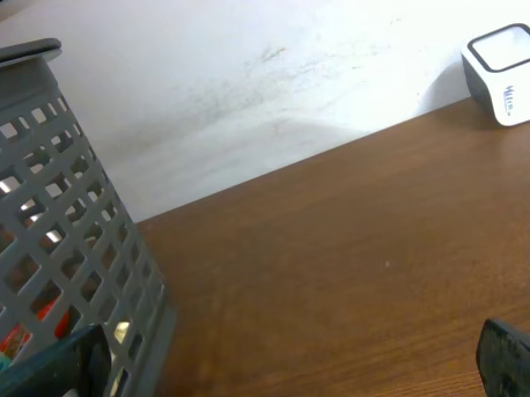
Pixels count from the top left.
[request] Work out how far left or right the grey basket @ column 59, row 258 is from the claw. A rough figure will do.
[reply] It's 15 cm left.
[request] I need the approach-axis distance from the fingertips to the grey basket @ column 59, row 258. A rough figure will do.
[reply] 13 cm ahead.
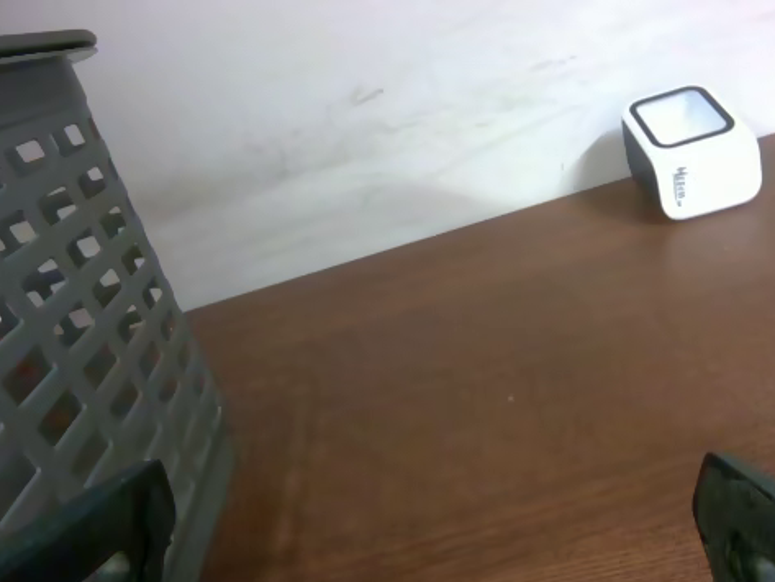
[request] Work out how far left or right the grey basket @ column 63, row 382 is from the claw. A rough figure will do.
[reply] It's 16 cm left.
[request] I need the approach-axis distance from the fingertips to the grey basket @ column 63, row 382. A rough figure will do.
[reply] 12 cm ahead.
